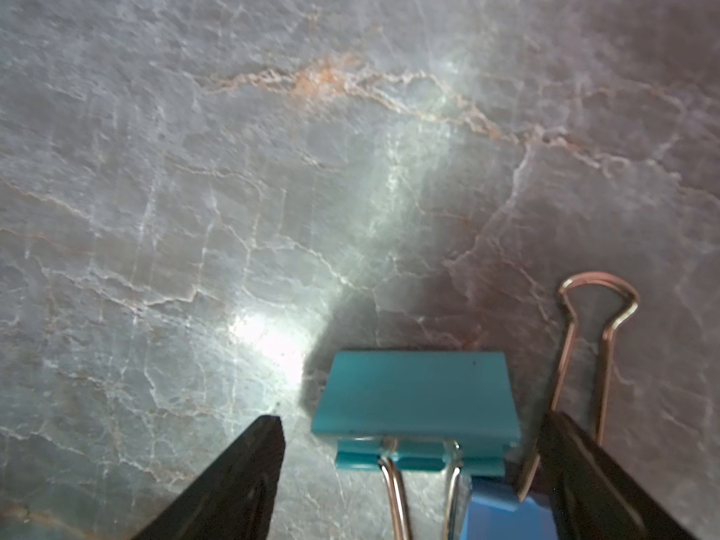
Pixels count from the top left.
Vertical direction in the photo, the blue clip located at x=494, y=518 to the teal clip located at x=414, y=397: up.
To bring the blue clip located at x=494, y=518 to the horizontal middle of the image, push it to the left.
